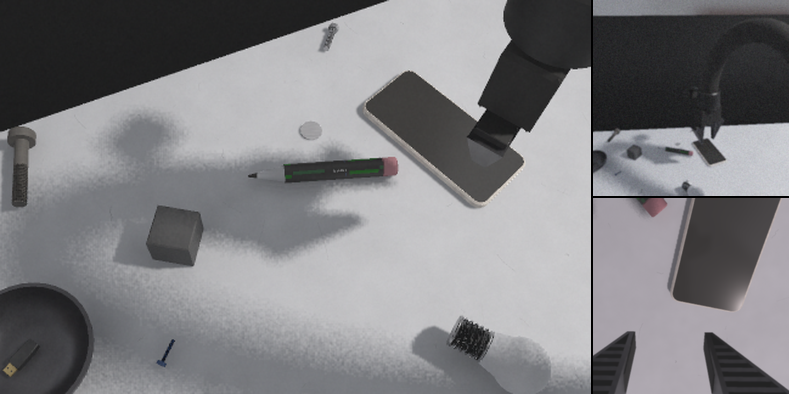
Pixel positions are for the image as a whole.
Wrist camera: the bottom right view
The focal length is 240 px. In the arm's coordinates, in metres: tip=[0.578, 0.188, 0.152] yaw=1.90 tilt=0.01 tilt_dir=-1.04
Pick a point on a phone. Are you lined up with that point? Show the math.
Phone: at (729, 223)
Where the gripper would land: (671, 278)
Offset right in the picture ≈ 0.046 m
Offset up in the picture ≈ 0.052 m
Picture right, in the arm's axes = (cos(yaw), sin(yaw)) = (cos(1.90), sin(1.90)) = (-0.323, 0.946)
Picture up, in the arm's axes = (-sin(yaw), cos(yaw)) = (-0.946, -0.323)
Move = offset right × picture right + offset up × picture up = 0.046 × (-0.323, 0.946) + 0.052 × (-0.946, -0.323) = (-0.064, 0.027) m
Target = tip + move = (0.578, 0.188) + (-0.064, 0.027) = (0.514, 0.215) m
Distance to move = √((-0.064)² + 0.027²) = 0.069 m
Lined up (within 0.02 m)? 0.069 ≥ 0.02, so no
